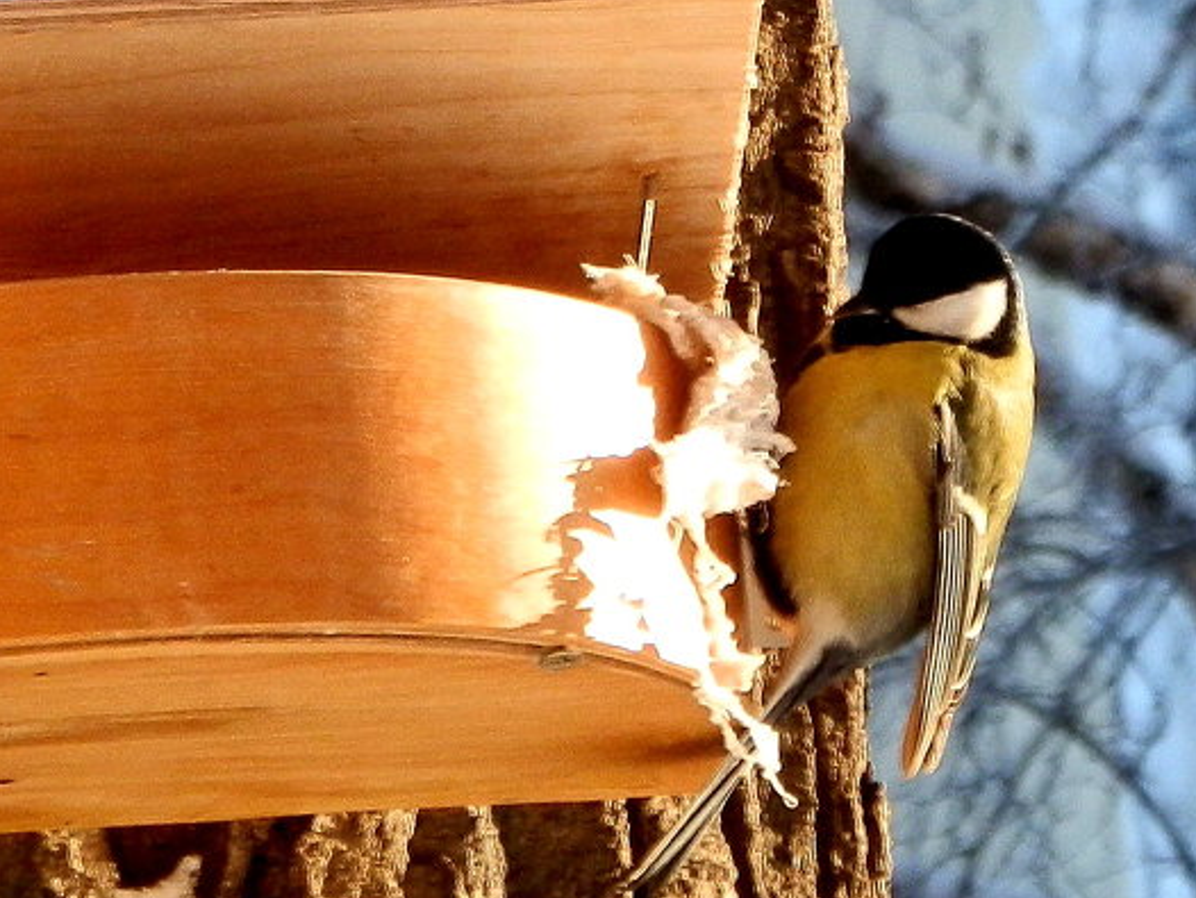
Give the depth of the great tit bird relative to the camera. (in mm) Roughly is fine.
936 millimeters
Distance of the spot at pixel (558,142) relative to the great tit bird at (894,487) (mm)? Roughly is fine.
223 millimeters
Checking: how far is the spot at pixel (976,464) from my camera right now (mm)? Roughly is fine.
954 millimeters
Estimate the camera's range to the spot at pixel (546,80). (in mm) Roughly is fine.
716 millimeters
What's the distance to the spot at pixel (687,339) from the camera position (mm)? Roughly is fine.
721 millimeters
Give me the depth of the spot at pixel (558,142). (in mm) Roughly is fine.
731 millimeters
